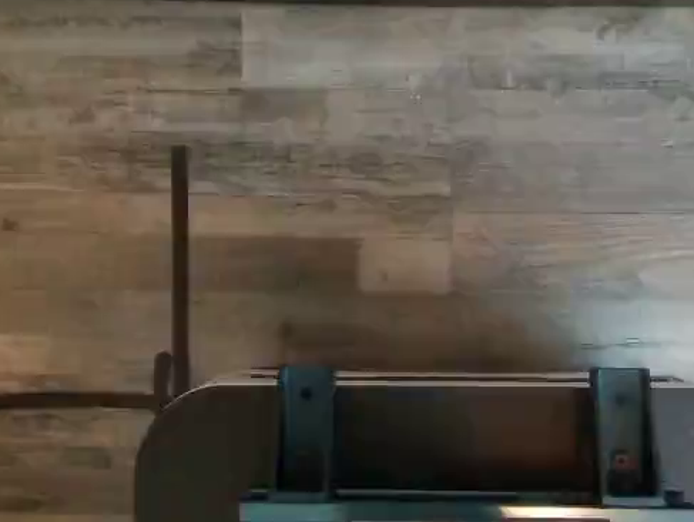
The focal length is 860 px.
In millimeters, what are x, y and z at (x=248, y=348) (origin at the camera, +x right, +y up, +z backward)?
(-114, -102, -1005)

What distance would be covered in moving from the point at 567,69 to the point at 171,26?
1.515ft

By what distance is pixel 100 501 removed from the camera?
1.019 meters

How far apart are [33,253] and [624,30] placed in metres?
0.730

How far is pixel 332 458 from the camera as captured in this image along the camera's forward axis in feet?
2.138

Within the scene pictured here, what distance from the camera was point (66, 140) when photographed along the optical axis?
1.025 m

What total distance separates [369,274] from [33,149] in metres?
0.417

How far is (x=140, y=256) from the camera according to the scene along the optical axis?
1017 mm

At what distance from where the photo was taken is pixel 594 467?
0.638 metres

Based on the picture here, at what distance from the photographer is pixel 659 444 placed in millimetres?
668

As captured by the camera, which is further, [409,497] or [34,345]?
[34,345]

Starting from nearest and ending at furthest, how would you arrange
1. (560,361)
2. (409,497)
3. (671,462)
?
(409,497) → (671,462) → (560,361)

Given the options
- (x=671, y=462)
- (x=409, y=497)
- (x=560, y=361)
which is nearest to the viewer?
(x=409, y=497)

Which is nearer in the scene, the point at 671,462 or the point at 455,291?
the point at 671,462

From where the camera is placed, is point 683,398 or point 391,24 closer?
point 683,398

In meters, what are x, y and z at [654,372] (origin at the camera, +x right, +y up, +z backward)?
(0.352, -0.128, -0.968)

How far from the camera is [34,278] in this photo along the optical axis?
1.027m

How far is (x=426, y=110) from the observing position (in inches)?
38.97

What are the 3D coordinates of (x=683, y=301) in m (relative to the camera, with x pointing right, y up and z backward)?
(0.385, -0.047, -0.966)

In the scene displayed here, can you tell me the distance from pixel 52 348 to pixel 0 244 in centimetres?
13.5

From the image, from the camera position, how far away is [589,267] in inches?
38.32

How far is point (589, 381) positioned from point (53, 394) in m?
0.651

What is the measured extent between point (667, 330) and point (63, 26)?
0.782 metres
